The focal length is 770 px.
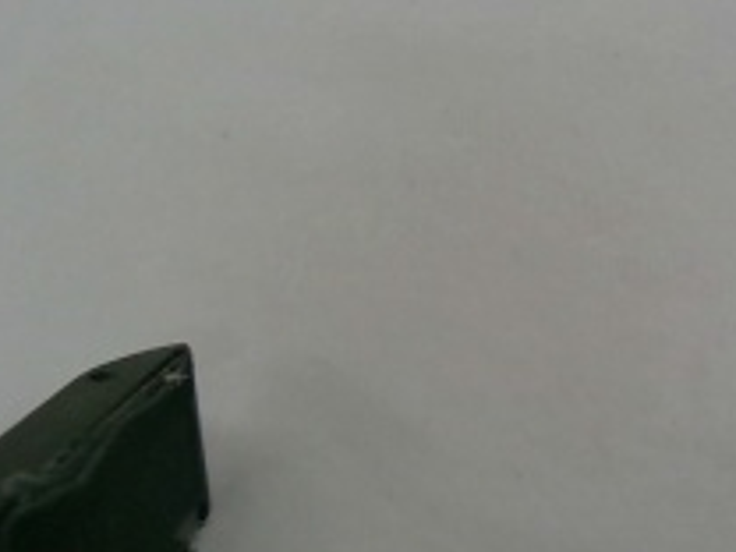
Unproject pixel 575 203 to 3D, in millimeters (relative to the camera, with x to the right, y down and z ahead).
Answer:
(33, -12, 121)

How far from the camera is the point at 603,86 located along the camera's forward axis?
0.13 meters

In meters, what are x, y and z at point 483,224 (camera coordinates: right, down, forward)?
(0.019, -0.008, 0.122)

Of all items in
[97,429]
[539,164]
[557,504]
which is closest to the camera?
[97,429]

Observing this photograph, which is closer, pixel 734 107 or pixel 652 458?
pixel 652 458

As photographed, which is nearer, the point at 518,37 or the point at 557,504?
the point at 557,504

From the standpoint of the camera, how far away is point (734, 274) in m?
0.11

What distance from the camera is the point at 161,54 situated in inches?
5.82

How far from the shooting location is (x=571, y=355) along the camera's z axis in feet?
0.36

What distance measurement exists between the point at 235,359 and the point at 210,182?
32 mm

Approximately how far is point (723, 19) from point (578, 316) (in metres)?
0.07

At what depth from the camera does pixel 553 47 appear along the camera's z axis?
0.14 metres

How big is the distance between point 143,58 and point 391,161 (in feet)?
0.17

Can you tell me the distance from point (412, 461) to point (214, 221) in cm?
5.1

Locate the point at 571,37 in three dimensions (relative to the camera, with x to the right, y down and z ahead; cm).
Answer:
(3.7, -4.3, 13.8)

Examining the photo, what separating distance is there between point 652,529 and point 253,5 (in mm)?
116

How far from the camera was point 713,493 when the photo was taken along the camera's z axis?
97 millimetres

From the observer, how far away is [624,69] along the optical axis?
0.13m

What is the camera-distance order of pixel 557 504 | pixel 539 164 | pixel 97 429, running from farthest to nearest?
pixel 539 164 > pixel 557 504 > pixel 97 429

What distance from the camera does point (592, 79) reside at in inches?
5.25

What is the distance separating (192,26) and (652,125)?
0.09 metres

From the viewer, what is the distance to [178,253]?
0.415 ft

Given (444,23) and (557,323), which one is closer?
(557,323)
